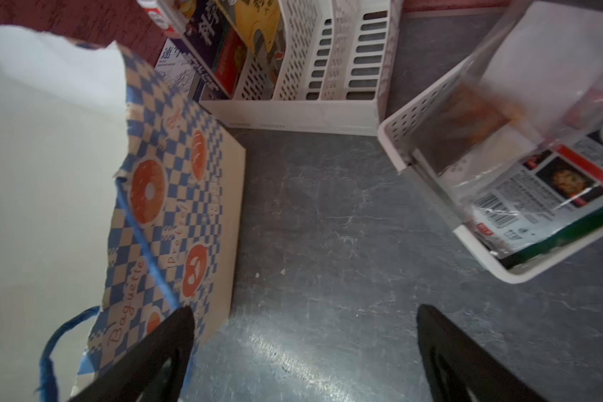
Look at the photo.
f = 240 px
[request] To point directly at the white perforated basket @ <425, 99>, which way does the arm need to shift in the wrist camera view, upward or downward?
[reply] up
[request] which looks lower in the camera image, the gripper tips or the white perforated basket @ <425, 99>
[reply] the gripper tips
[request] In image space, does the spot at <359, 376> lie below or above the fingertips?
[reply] below
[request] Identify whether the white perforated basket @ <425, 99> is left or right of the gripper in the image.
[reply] right
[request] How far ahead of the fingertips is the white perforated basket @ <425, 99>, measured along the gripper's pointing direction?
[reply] ~0.265 m
